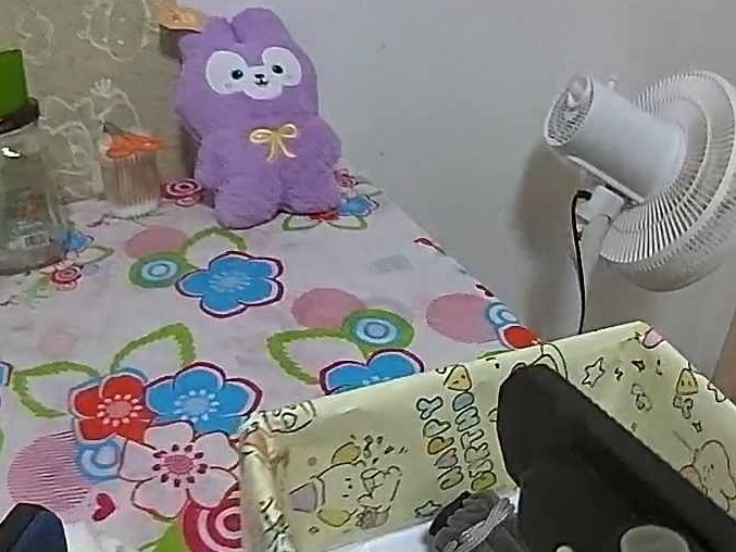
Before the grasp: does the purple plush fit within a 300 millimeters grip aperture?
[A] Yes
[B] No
A
